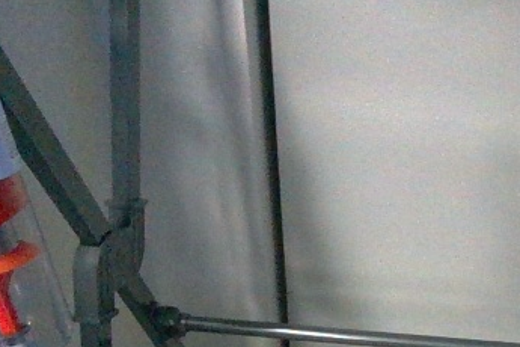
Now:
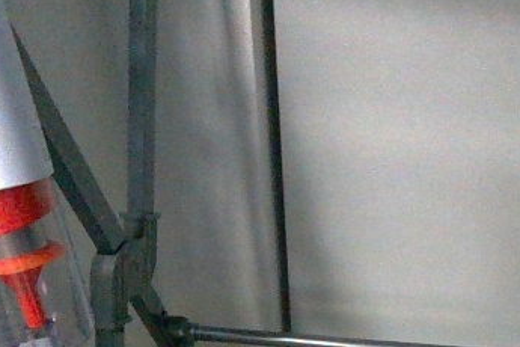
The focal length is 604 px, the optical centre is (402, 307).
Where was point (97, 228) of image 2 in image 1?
[78, 219]
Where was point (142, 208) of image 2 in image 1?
[127, 196]
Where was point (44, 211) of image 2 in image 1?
[13, 211]
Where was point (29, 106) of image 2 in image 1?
out of view
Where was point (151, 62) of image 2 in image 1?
[133, 41]
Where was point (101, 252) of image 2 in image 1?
[85, 244]
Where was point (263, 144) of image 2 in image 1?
[255, 124]
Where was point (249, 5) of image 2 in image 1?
out of view
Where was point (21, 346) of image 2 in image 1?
out of view
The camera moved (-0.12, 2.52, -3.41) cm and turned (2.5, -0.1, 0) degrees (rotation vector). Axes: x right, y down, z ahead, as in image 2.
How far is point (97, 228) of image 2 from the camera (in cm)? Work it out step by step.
In image 1: (78, 219)
Lens distortion: small
With the camera's turn undone = (78, 219) rotated by (-2.5, 0.1, 0) degrees = (81, 246)
Disparity in y = 246 − 228 = 18 px
Pixels from centre = 246 − 307 = -61 px
Depth = (focal length × move down − pixels from centre × move ahead) ÷ disparity = (604 × 2.52 − (-61) × (-3.41)) ÷ 18 = (1522.08 − 208.01) ÷ 18 = 1314.07 ÷ 18 = 73.0 cm
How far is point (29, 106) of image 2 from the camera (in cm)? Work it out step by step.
In image 1: out of view, so can't triangulate
Depth by eye ≈ 47.3 cm
